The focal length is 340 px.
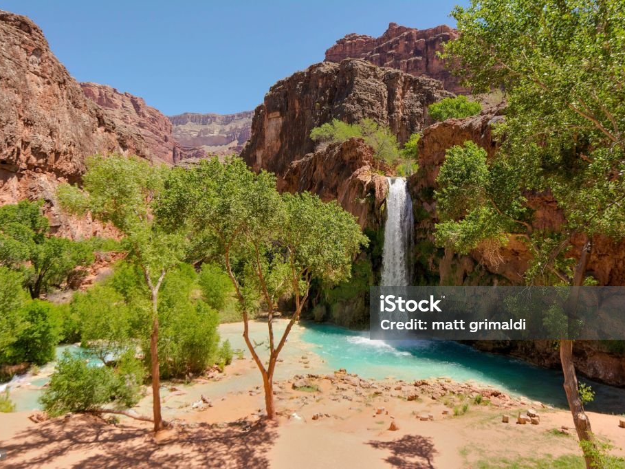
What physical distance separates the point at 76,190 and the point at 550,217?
20.9 m

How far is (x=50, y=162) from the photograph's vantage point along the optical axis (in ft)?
117

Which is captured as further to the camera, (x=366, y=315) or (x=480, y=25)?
(x=366, y=315)

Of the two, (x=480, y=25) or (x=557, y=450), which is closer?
(x=480, y=25)

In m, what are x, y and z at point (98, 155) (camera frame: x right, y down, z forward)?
(-5.89, -2.19, 9.27)

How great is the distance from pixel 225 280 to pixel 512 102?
96.2ft

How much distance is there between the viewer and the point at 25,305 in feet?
57.2

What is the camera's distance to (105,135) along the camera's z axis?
153 feet

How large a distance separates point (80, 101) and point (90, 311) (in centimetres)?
3792

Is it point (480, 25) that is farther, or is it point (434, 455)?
point (434, 455)

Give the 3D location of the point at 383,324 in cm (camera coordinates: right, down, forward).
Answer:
(590, 752, 2905)

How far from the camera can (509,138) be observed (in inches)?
325

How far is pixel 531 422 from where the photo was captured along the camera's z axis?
11085mm

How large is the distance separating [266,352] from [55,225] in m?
27.3

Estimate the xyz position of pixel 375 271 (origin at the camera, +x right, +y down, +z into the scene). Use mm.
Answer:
(5529, 3298, 30472)

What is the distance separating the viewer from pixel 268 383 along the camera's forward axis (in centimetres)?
1110

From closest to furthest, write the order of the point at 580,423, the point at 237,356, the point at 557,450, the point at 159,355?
the point at 580,423
the point at 557,450
the point at 159,355
the point at 237,356

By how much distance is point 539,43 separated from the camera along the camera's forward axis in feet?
20.7

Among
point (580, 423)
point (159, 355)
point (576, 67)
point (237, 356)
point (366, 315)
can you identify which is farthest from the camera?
point (366, 315)

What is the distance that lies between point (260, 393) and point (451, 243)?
1036 centimetres

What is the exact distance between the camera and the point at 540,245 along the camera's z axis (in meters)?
8.19

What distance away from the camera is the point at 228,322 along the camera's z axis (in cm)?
3184

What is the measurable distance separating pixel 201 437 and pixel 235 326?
20931mm
